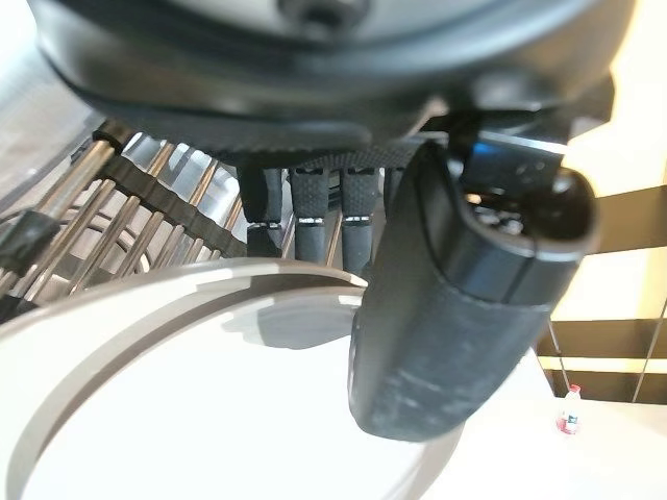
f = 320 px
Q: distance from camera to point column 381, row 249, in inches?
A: 2.6 inches
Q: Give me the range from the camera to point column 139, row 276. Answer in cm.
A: 9.3 centimeters
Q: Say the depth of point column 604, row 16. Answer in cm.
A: 4.1 centimeters
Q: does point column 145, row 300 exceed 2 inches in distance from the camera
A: Yes
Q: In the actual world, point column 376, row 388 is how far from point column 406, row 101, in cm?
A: 5.8 centimeters
